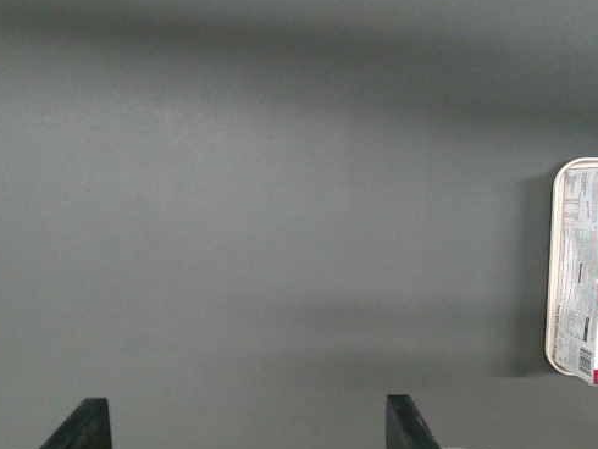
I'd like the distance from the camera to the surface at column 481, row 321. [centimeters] 59.0 centimeters
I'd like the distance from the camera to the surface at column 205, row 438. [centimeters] 58.0 centimeters
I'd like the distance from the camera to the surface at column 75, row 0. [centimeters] 53.6 centimeters
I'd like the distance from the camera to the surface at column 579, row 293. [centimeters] 54.9 centimeters
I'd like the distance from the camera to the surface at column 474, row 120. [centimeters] 57.4 centimeters
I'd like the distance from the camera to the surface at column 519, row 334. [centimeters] 59.3 centimeters
